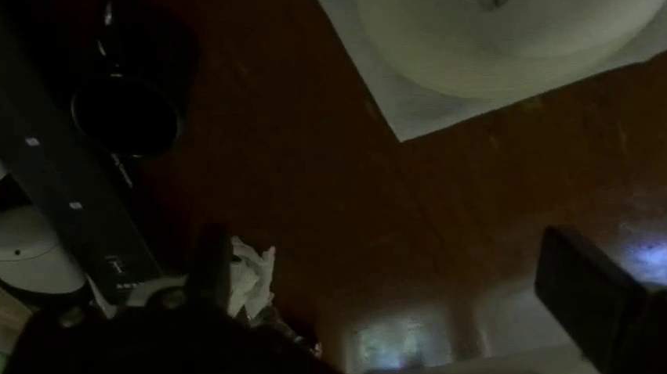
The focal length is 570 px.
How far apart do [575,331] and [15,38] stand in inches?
15.98

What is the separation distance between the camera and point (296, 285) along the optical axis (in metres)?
0.751

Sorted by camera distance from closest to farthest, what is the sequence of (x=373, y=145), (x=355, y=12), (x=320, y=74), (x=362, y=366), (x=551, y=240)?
(x=551, y=240), (x=355, y=12), (x=320, y=74), (x=373, y=145), (x=362, y=366)

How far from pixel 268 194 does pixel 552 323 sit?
45.0 centimetres

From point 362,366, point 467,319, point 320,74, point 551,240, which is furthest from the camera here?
point 362,366

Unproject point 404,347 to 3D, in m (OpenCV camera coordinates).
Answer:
(0.104, 0.238, 0.872)

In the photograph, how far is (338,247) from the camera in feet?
2.263

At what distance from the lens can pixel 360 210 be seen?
63.9 cm

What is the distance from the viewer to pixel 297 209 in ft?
2.088

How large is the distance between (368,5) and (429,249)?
34.7cm

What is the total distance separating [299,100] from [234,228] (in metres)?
0.205

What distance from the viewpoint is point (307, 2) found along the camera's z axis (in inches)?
17.85

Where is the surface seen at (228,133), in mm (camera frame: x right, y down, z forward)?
(-103, -53, 554)

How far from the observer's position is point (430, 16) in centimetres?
44.4

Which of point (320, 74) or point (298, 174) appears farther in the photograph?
point (298, 174)

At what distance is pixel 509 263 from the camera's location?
711 mm

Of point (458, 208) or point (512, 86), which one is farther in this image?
point (458, 208)

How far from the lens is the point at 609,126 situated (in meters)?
0.552

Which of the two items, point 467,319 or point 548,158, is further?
point 467,319

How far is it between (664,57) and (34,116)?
1.688 ft

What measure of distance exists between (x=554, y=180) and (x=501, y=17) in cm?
21.8

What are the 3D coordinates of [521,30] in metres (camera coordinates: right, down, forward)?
(0.143, -0.121, 0.459)

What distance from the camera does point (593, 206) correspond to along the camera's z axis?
636 millimetres
